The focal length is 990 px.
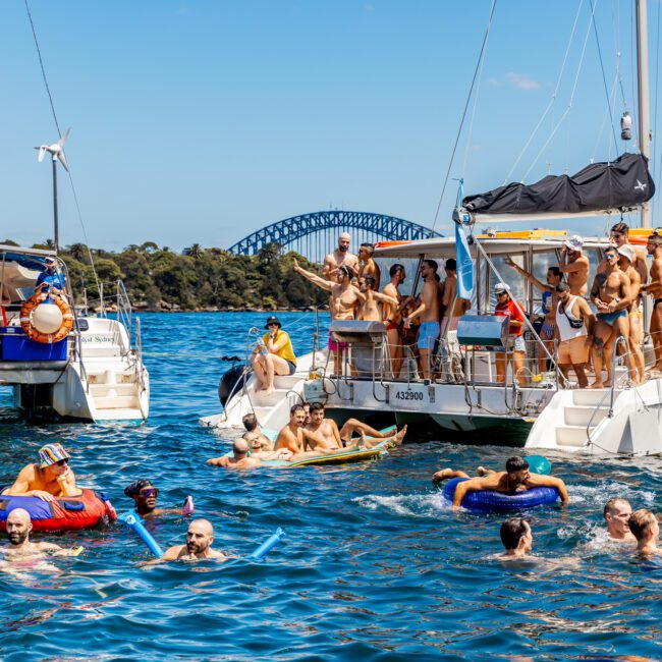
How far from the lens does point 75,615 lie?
836 cm

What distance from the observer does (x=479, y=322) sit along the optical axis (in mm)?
14664

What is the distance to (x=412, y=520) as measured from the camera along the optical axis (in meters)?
11.5

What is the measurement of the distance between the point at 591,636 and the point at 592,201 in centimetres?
1082

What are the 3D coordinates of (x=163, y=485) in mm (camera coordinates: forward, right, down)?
(13773, -2323, 2139)

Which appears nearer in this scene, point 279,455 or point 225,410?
point 279,455

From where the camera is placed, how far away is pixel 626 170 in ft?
57.9

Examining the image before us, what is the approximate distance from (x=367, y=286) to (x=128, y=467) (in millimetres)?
4896

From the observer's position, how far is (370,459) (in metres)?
15.0

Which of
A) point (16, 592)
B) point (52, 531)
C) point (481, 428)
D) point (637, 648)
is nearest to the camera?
point (637, 648)

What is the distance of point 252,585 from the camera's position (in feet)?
30.3

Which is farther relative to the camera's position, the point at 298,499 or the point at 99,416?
the point at 99,416

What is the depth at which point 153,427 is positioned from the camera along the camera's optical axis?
63.8 feet

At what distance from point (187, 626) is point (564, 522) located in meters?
4.81

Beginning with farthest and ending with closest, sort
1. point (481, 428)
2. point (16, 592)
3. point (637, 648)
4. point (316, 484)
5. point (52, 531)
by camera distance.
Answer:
point (481, 428) → point (316, 484) → point (52, 531) → point (16, 592) → point (637, 648)

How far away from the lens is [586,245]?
1666cm

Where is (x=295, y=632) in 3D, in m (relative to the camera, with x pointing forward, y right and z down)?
(8.01, -0.28, 2.43)

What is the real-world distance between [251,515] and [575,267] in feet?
21.9

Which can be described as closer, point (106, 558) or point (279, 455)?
point (106, 558)

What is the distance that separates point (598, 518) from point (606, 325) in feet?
15.0

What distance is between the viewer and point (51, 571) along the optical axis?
31.7ft

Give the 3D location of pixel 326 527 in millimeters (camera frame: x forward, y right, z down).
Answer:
(11336, -52, 2237)

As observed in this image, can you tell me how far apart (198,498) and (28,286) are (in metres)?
12.0
